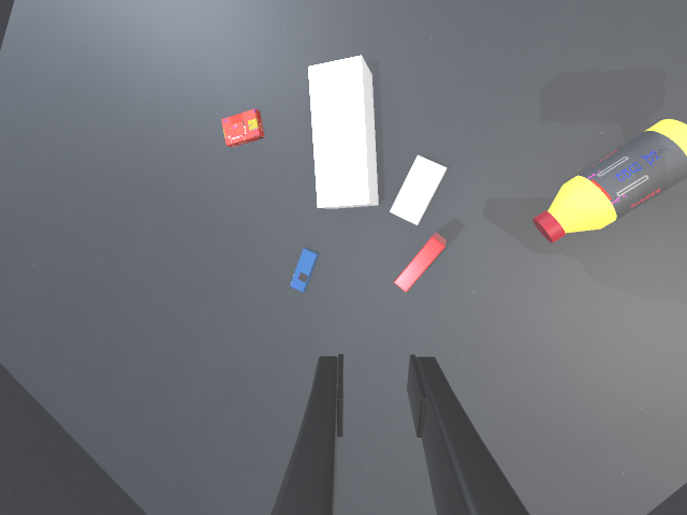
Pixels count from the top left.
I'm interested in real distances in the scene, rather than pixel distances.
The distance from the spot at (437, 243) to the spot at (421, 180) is 4.0 inches.
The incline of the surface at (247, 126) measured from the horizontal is 0 degrees.
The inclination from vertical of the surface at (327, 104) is 90 degrees.
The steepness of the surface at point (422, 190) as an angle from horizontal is 0 degrees.
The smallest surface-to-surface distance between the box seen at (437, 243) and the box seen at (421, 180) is 0.8 inches.
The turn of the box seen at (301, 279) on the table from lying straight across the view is 68 degrees.
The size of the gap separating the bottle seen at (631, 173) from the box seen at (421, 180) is 3.9 inches.
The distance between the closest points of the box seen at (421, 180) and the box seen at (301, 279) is 4.2 inches.
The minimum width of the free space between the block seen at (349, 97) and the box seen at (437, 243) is 2.9 inches.
